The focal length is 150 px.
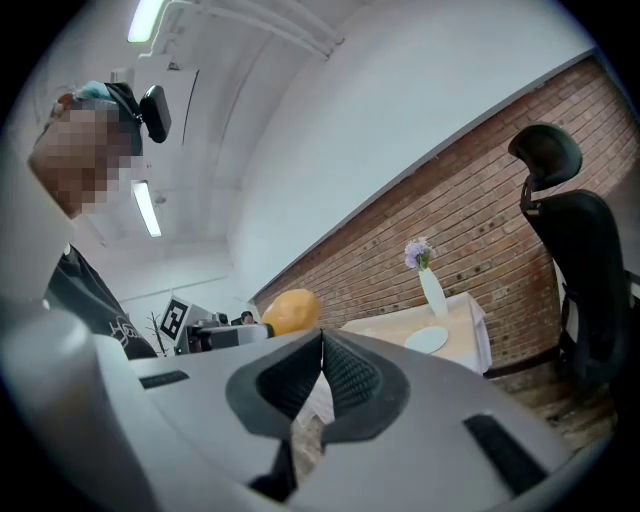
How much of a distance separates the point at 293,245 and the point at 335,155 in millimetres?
878

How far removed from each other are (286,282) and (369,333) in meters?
1.44

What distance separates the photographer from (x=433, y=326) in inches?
18.79

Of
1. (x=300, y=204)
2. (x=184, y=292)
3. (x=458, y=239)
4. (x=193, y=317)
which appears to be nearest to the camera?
(x=193, y=317)

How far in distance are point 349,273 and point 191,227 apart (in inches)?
135.59

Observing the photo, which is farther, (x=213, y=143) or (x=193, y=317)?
(x=213, y=143)

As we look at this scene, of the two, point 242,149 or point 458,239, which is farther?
point 242,149

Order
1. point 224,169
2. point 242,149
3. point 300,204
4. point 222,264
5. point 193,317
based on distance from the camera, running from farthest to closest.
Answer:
1. point 222,264
2. point 224,169
3. point 242,149
4. point 300,204
5. point 193,317

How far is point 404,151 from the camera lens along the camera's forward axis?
654mm

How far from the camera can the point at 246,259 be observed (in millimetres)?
2531

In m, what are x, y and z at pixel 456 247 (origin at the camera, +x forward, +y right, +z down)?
(0.667, 0.742, -0.043)

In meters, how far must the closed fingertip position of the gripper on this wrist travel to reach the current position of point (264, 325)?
0.07

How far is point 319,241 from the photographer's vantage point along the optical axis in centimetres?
126.0

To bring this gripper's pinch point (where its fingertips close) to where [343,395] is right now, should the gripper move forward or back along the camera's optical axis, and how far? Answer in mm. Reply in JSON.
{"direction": "back", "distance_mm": 35}

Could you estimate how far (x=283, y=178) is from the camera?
1415mm

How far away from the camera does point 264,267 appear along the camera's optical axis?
2.03 m

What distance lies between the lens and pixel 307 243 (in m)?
1.31

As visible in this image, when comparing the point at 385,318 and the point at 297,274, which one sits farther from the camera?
the point at 297,274

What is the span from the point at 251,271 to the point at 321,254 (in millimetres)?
1621

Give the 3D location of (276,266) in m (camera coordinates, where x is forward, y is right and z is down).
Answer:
(1.785, -0.544, 0.136)

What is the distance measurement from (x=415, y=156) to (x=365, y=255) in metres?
0.71

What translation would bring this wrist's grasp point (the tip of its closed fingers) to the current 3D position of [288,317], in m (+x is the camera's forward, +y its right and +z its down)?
(0.055, -0.030, 0.017)

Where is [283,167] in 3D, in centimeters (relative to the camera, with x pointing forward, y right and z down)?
(139.4, -38.7, -89.9)

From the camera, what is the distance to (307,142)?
111.7 cm

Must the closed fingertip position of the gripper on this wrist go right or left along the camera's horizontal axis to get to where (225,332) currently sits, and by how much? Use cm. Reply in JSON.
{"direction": "left", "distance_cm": 10.3}

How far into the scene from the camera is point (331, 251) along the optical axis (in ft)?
4.36

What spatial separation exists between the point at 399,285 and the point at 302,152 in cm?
132.8
